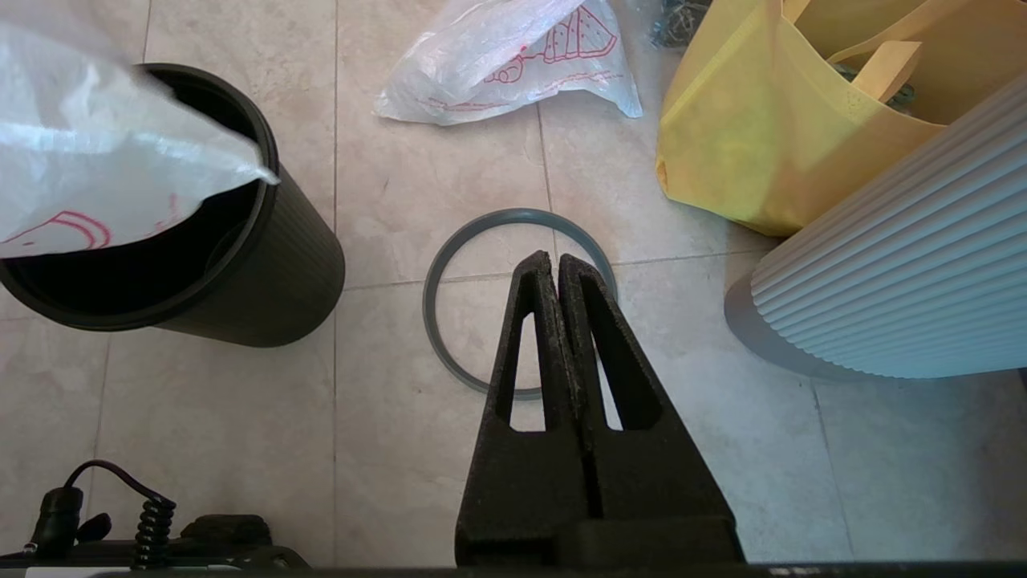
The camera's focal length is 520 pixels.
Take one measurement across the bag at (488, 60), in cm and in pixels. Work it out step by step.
Real size ≈ 31.5 cm
Edge pixels: (397, 64), (624, 55)
Apparent size = √((624 − 397)² + (64 − 55)²) = 227 px
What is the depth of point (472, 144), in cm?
74.3
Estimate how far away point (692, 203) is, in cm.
67.0
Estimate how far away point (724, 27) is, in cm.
54.0
